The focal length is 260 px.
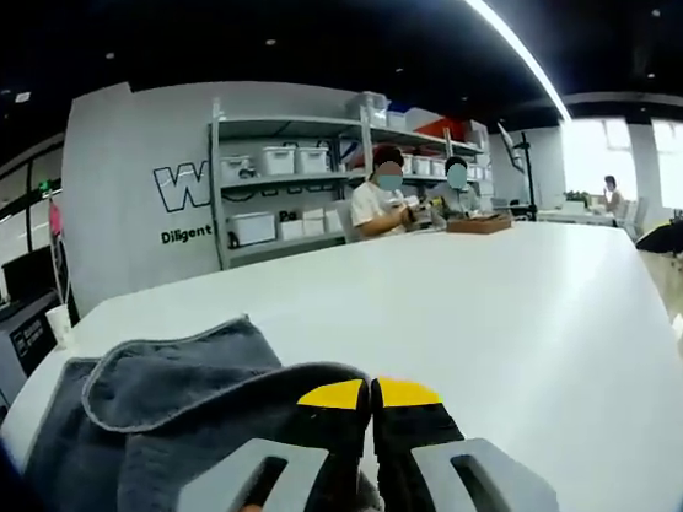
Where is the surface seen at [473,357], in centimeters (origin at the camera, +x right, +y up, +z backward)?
(14.0, -11.0, -23.7)

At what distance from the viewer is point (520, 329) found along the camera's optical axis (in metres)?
0.265

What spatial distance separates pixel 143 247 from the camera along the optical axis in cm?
200.6

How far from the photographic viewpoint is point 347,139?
3141 mm

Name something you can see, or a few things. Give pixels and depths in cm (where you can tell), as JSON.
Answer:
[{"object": "white table", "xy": [520, 327], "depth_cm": 27.1}, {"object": "wooden tray", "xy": [479, 225], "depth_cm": 113.6}, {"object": "paper cup", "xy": [58, 325]}]

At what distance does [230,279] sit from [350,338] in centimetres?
57.1

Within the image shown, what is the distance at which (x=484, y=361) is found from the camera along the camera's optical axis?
22.5 centimetres

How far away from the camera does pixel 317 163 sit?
2.302m

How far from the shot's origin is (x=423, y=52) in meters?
2.257

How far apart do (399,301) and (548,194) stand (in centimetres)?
620.4

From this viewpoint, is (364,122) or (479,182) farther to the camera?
(479,182)

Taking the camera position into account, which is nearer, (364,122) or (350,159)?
(364,122)

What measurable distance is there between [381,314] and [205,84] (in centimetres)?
310.4

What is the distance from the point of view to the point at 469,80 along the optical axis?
2.896m

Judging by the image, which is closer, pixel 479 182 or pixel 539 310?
pixel 539 310

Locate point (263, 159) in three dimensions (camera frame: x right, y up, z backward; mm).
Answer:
(-673, 821, -2031)

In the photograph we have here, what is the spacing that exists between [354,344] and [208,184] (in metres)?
2.609

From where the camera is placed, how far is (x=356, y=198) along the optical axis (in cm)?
172.4
